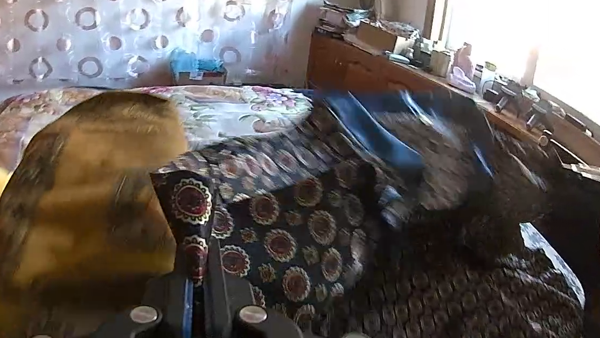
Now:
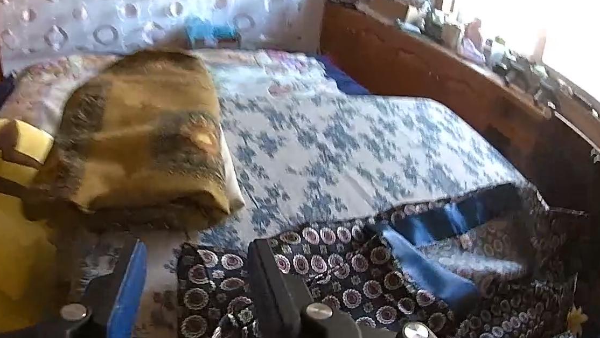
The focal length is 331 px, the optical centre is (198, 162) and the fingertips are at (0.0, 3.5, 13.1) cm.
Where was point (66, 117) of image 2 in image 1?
[16, 174]
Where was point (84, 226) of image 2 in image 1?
[33, 300]
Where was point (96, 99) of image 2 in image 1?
[49, 153]
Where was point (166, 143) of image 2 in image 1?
[121, 213]
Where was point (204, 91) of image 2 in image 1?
[173, 142]
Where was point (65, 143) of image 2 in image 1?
[12, 204]
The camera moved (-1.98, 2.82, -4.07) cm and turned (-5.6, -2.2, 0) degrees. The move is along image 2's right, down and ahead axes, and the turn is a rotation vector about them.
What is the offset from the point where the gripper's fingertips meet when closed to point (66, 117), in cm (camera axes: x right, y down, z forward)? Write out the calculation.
Match in image 1: (16, 174)
Lens distortion: too large to triangulate
Depth by eye ≈ 30.8 cm
Right of the camera ≈ -13.1 cm
Down from the camera ≈ -4.4 cm
Offset = (right, down, depth) - fingertips = (-13.1, -4.4, 30.8) - (0.0, 3.5, 13.1) = (-13.1, -7.9, 17.7) cm
Is that point where the fingertips would close? no
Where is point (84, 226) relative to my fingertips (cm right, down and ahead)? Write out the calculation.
Match in image 1: (33, 300)
Lens distortion: too large to triangulate
Depth by eye ≈ 26.2 cm
Right of the camera ≈ -9.5 cm
Down from the camera ≈ 5.4 cm
Offset = (right, down, depth) - fingertips = (-9.5, 5.4, 26.2) - (0.0, 3.5, 13.1) = (-9.5, 1.9, 13.1) cm
Is that point where the fingertips would close? no
